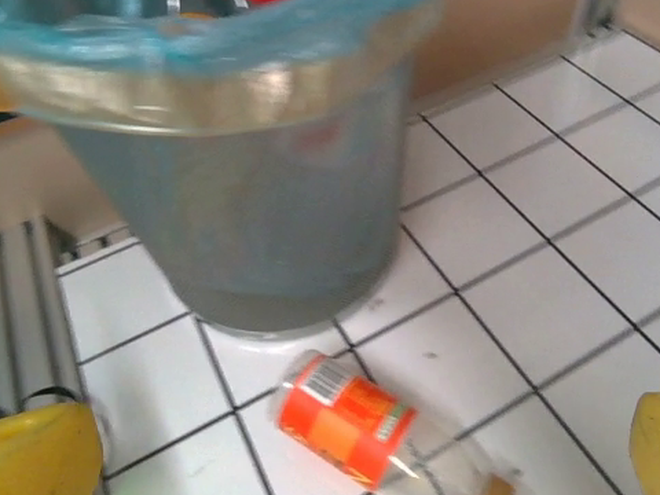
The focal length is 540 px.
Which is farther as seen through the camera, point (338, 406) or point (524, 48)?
point (524, 48)

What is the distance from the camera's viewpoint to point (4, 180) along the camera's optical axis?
51.2 centimetres

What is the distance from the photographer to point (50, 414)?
0.282 ft

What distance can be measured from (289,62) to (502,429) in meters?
0.29

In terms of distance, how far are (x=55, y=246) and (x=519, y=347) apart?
0.44 metres

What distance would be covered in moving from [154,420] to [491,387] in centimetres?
25.3

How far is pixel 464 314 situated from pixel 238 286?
183 millimetres

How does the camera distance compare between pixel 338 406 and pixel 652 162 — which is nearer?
pixel 338 406

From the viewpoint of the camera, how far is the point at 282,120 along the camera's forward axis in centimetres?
22.9

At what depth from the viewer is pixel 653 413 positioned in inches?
3.34

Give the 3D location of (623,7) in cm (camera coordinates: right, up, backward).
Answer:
(38.6, 31.5, -68.2)

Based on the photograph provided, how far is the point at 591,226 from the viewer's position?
1.570 feet

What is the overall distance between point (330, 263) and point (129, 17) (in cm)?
22.1

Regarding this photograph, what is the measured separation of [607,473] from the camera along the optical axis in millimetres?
358

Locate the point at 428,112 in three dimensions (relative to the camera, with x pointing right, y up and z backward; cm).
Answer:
(10.9, 15.0, -59.4)

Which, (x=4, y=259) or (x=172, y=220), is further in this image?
(x=4, y=259)

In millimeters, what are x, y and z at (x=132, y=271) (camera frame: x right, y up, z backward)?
(-179, -22, -501)

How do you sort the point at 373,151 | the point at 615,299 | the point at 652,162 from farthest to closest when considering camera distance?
1. the point at 652,162
2. the point at 615,299
3. the point at 373,151

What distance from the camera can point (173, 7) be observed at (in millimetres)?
390

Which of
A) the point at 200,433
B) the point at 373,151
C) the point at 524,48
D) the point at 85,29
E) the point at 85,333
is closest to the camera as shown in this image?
the point at 85,29

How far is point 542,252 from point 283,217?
255 mm

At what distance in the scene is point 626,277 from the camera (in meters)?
0.44

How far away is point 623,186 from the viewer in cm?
50.2
